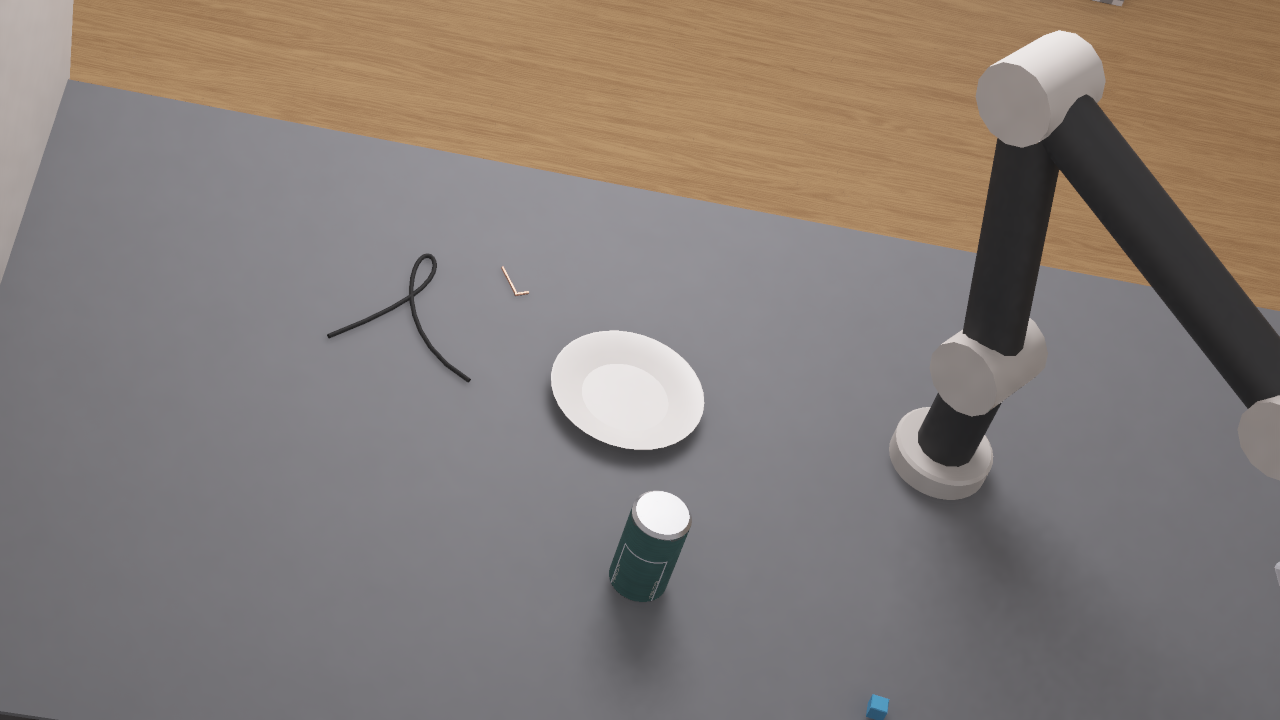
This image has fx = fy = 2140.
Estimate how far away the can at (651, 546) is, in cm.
232.1
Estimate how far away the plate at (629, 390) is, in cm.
254.0
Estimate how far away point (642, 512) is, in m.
2.268
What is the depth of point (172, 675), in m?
2.146
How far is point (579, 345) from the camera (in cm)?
255.8
